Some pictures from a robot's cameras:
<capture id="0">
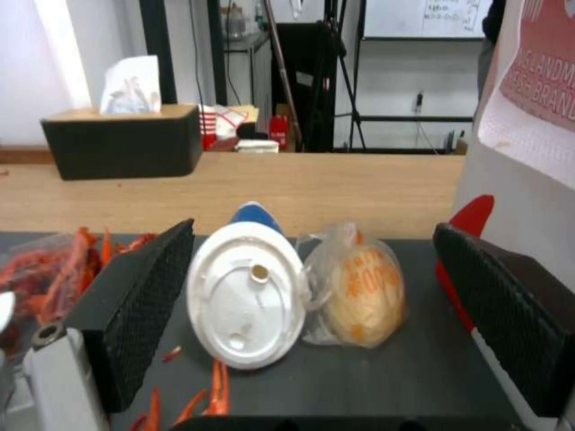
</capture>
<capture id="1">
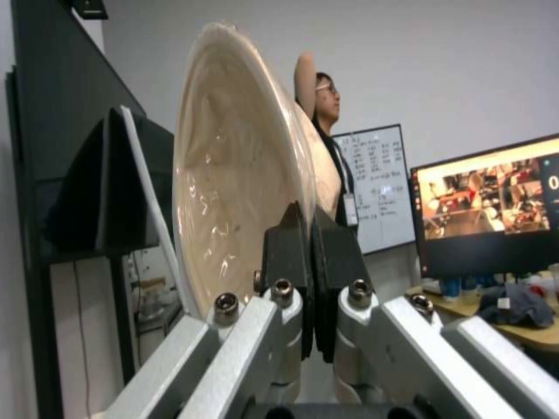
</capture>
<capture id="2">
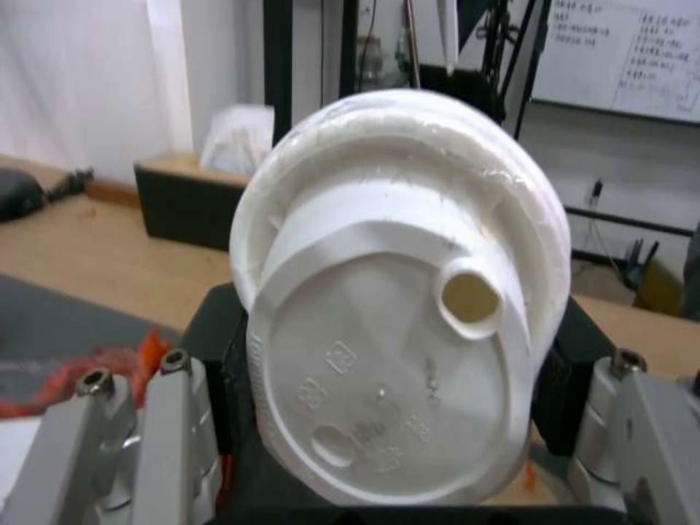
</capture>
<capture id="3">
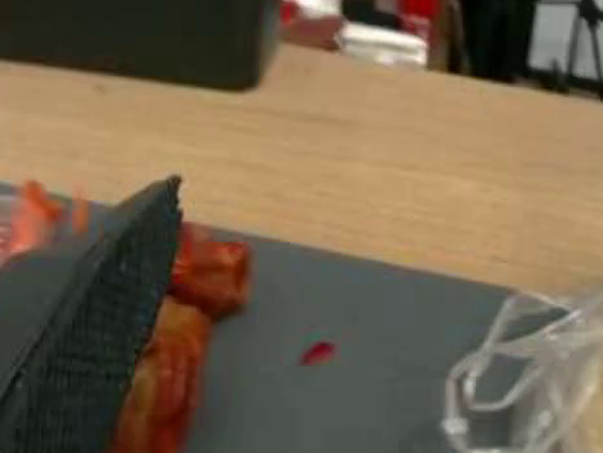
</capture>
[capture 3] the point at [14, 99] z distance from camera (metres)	0.476
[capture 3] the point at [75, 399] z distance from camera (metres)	0.089
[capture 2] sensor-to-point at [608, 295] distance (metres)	2.193
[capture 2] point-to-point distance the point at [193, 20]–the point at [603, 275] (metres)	2.711
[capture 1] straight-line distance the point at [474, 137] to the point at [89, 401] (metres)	3.530
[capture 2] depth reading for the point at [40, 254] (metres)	0.448
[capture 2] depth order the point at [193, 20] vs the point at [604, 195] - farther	point at [604, 195]
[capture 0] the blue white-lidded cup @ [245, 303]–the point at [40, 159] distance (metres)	0.578
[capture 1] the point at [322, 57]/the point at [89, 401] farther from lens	point at [322, 57]
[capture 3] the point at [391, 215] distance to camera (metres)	0.386
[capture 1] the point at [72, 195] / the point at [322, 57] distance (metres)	2.565
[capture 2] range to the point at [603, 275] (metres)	2.384
